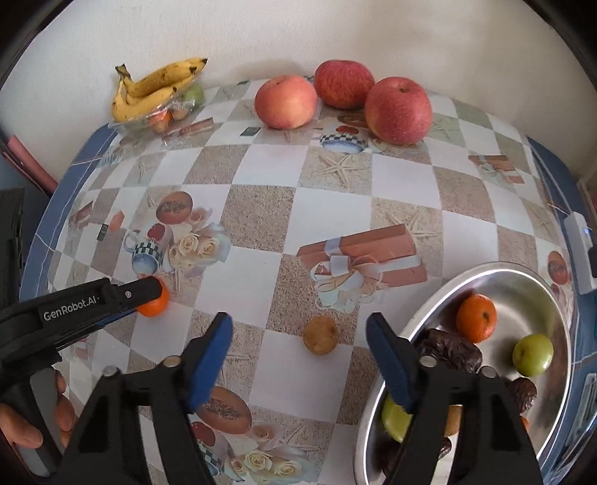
The depth of the small brown round fruit is five inches.
The true width of the small brown round fruit is one inch.
